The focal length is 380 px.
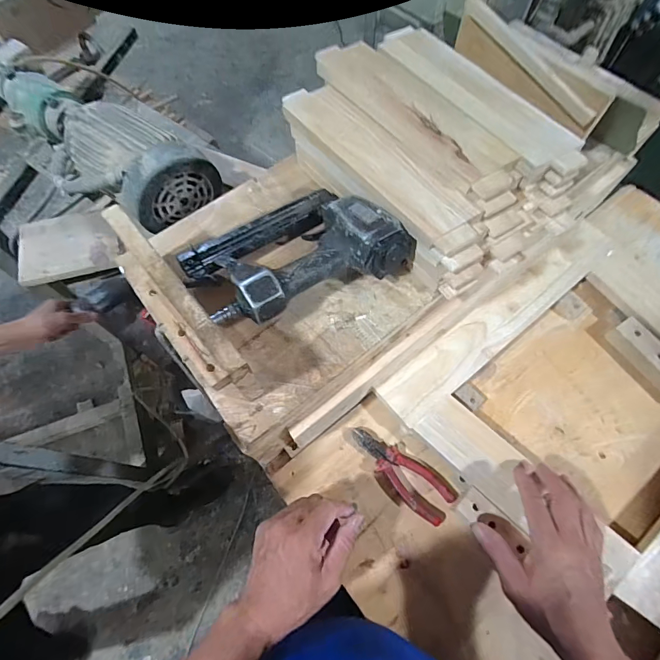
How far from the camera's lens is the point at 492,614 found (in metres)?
0.462

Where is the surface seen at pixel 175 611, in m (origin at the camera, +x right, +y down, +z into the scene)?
(-0.478, 0.872, 1.191)

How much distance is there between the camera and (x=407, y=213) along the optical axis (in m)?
0.429

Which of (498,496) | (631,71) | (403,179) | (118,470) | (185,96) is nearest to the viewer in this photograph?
(403,179)

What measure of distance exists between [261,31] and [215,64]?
35.1 centimetres

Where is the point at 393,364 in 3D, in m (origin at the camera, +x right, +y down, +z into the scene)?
(0.091, 0.050, 0.554)

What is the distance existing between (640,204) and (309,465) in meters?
0.737

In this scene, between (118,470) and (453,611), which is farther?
(118,470)

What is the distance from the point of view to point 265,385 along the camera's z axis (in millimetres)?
430

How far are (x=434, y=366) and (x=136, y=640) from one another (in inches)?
51.39

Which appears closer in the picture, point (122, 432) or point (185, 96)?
point (122, 432)

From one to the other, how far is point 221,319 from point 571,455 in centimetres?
50.1

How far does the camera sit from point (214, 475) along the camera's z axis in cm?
131.9

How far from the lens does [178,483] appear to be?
1301 mm

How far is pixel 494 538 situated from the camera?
1.393ft

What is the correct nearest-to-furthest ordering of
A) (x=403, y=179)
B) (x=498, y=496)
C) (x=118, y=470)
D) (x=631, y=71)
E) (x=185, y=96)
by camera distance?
(x=403, y=179), (x=498, y=496), (x=118, y=470), (x=631, y=71), (x=185, y=96)

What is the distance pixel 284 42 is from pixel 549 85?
7.341 feet

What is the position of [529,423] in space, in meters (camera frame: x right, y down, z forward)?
(0.288, 0.134, 0.554)

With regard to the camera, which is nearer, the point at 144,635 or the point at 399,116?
the point at 399,116

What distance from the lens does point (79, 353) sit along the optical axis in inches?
59.59

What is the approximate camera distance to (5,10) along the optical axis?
887 millimetres

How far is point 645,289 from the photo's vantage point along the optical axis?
0.589 meters

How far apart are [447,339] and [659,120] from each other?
46.7 cm
